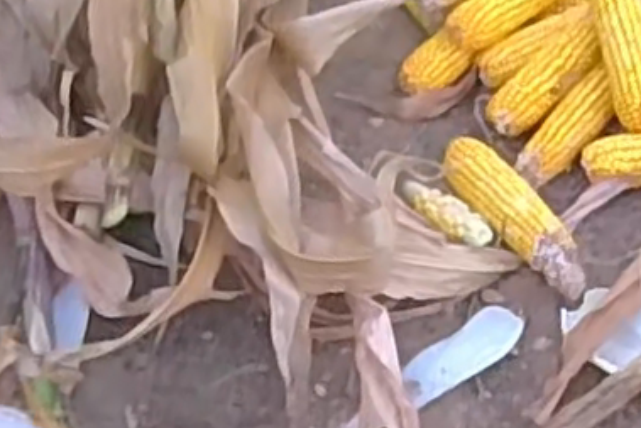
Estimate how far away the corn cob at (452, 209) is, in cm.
98.7
